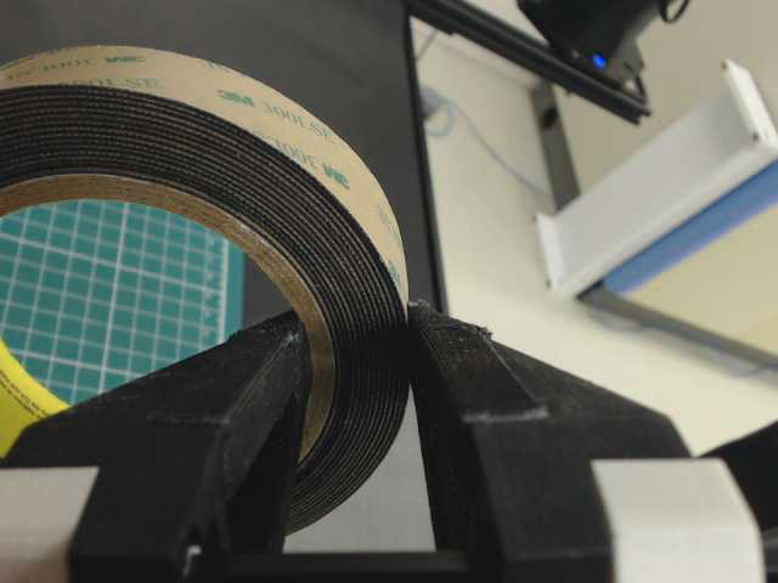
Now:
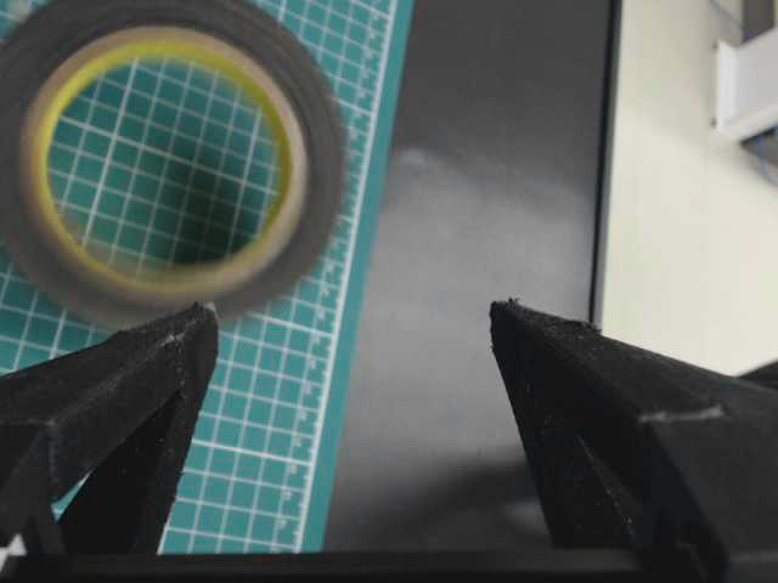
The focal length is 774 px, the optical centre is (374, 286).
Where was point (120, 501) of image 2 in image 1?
on the gripper
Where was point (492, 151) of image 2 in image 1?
hidden
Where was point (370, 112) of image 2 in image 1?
[219, 290]
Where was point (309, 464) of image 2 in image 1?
out of view
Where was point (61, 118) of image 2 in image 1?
out of view
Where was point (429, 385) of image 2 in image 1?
[313, 537]
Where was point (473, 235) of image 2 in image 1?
hidden
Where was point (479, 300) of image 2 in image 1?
hidden
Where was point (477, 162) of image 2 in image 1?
hidden
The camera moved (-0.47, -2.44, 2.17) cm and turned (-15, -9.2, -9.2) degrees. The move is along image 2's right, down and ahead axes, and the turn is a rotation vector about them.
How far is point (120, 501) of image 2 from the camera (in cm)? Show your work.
Match in image 1: it moves with the camera, so can't triangulate
Depth ≈ 12.6 cm
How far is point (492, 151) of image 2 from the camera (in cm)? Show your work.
Match in image 1: hidden, so can't triangulate
Depth ≈ 36.9 cm
